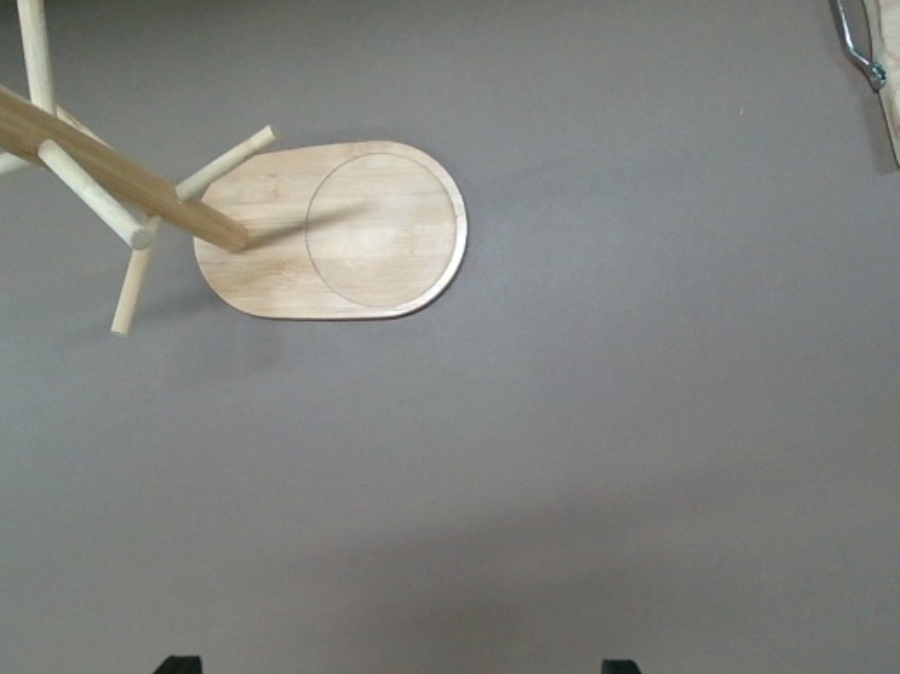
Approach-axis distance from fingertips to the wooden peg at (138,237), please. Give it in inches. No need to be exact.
I'd say 5 inches.

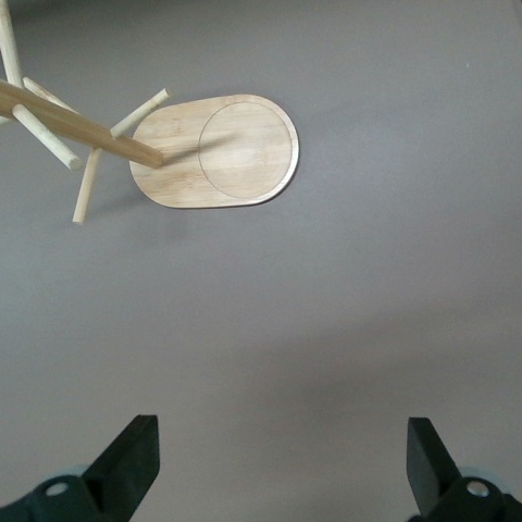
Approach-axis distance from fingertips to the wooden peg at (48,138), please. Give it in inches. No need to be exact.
I'd say 5 inches.

